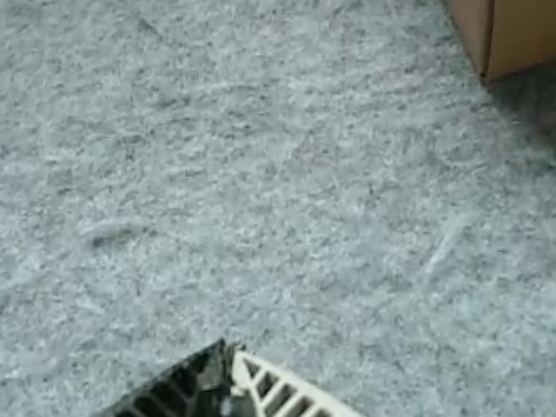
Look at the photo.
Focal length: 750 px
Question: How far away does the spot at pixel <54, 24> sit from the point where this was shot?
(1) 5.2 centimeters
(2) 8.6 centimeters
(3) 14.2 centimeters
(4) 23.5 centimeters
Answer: (4) 23.5 centimeters

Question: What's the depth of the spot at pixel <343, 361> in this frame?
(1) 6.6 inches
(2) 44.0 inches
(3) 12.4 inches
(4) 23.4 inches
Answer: (1) 6.6 inches

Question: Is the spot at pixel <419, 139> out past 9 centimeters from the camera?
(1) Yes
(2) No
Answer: (1) Yes

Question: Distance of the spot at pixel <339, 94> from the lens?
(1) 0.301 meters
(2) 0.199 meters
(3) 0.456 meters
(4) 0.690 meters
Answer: (2) 0.199 meters

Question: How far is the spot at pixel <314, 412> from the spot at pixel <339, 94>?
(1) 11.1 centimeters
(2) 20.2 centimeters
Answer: (1) 11.1 centimeters

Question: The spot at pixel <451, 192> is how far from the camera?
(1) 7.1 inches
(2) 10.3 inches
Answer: (1) 7.1 inches

